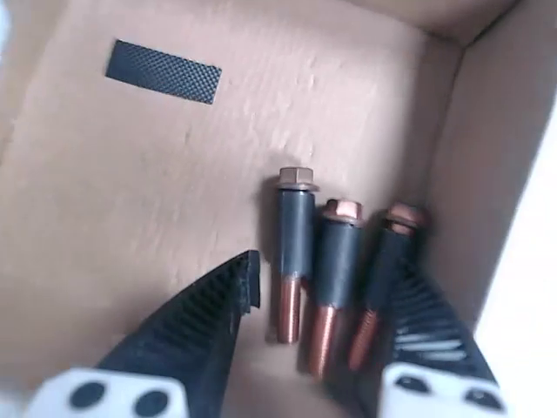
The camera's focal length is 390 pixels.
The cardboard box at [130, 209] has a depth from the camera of 17 cm.
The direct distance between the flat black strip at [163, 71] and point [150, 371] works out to 14 cm.
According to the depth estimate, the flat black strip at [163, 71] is 17 cm from the camera.
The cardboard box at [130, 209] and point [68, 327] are 6 cm apart.
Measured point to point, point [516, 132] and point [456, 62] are 7 cm apart.
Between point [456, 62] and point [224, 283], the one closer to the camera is point [224, 283].
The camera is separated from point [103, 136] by 17 cm.
